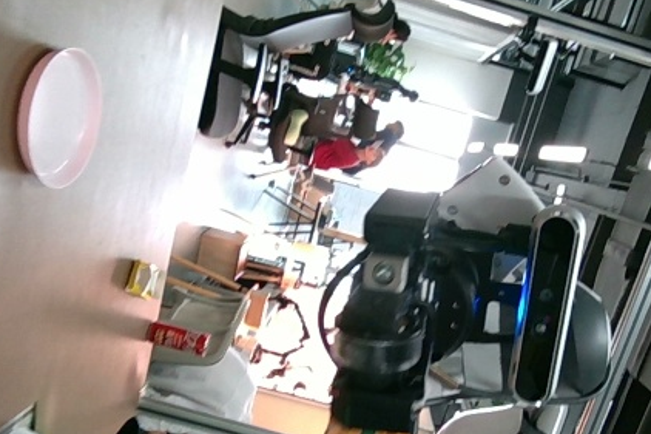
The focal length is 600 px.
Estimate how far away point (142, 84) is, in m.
1.055
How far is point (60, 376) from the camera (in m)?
1.045
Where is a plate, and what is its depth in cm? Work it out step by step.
Position in the image: (59, 124)
Opposite edges: (51, 187), (67, 47)
Apparent span = √((67 - 51)² + (187 - 47)²) = 141 px
Real span ≈ 18.2 cm
Distance from the camera = focal length · real span / apparent span = 600 · 18.2 / 141 = 77.4 cm
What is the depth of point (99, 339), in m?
1.178
